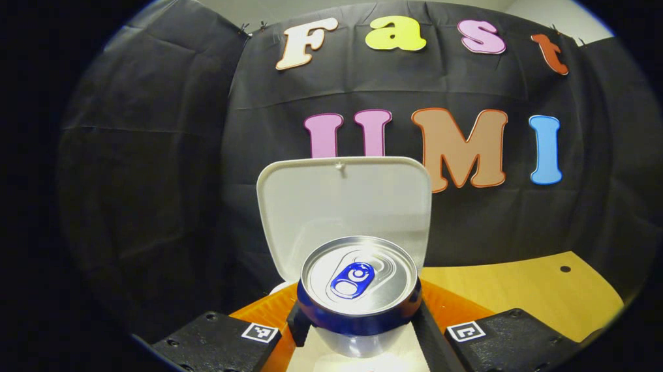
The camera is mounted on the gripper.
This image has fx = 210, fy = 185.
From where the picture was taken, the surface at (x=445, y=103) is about 19.9in away.
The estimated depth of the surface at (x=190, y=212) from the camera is 24.5in.
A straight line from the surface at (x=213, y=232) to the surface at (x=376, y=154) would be 28.4in long.
